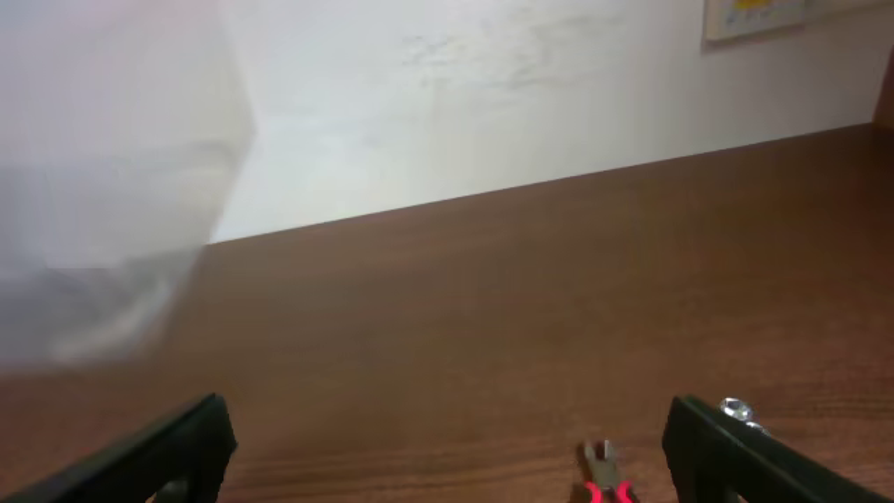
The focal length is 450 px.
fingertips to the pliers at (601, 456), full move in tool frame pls 9.1 cm to the right / 14.5 cm down / 11.6 cm forward
